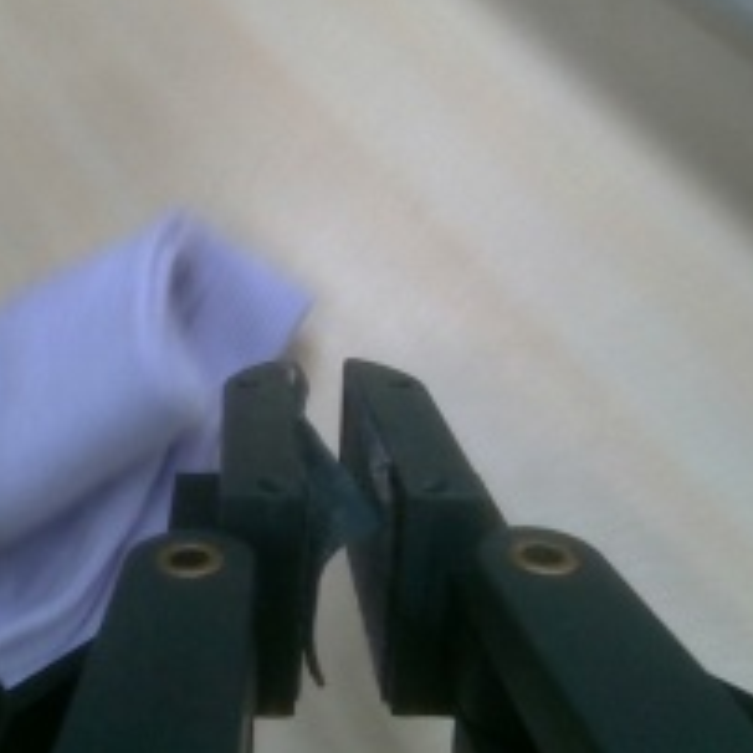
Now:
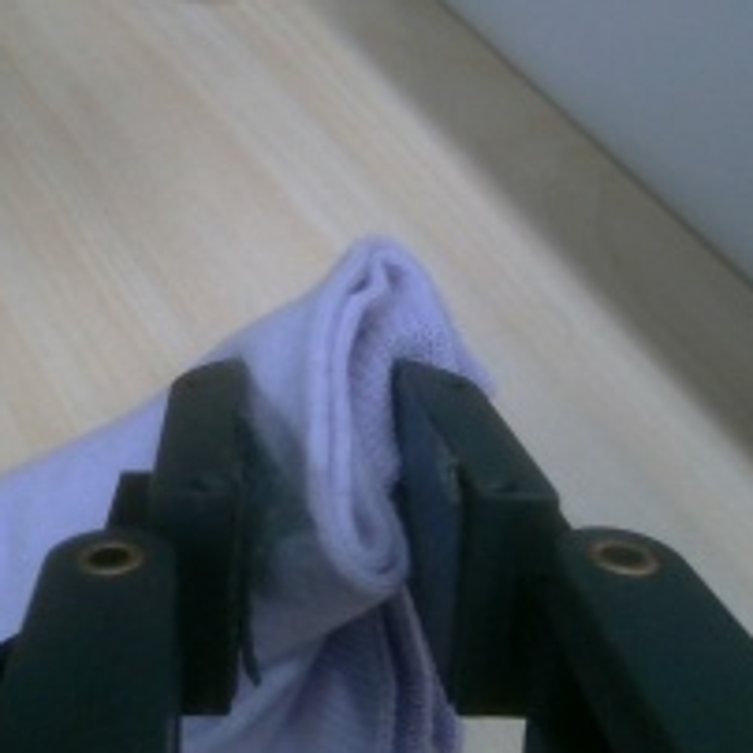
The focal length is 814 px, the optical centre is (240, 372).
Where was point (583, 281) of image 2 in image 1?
[597, 63]
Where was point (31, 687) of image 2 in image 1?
on the gripper
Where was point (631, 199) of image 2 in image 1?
out of view
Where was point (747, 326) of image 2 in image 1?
out of view
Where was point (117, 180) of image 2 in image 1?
out of view
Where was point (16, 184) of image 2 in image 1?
out of view
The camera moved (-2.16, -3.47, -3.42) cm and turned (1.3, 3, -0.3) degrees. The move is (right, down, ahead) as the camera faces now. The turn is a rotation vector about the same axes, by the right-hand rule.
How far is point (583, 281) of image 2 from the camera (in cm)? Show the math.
Match in image 1: (597, 63)
Lens distortion: small
With the camera's turn undone = (597, 63) rotated by (-1.3, -3, 0.3) degrees = (546, 92)
Disparity in y = 92 - 281 = -189 px
Pixels from centre = 92 - 372 = -280 px
Depth = (focal length · move down - pixels from centre · move ahead) / disparity = (814 · (-3.47) - (-280) · (-3.42)) / (-189) = (-2824.58 - 957.6) / (-189) = -3782.18 / (-189) = 20.0 cm
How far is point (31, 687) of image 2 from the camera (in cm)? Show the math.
Match in image 1: it moves with the camera, so can't triangulate
Depth ≈ 5.4 cm
